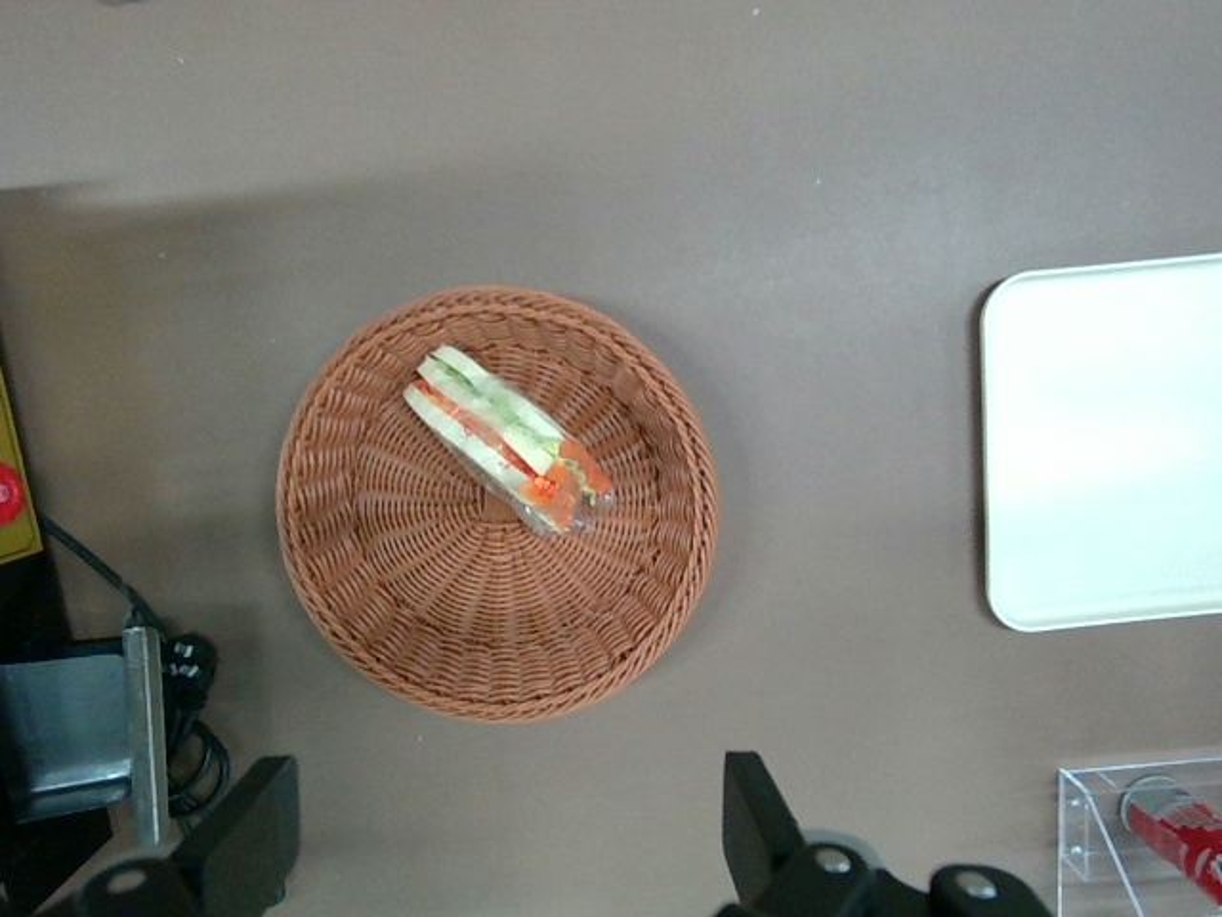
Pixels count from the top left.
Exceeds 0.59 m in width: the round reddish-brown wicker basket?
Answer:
No
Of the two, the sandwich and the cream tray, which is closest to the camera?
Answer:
The sandwich
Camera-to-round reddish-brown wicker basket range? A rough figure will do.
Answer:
0.51 m
